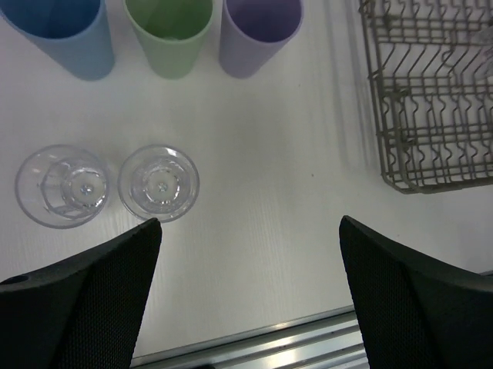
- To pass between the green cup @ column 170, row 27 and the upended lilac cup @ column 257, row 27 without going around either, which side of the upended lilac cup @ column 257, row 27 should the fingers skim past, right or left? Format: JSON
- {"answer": "left"}
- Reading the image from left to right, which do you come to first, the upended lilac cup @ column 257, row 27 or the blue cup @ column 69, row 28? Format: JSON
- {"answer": "the blue cup"}
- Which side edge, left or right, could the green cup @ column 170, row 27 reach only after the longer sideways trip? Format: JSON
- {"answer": "right"}
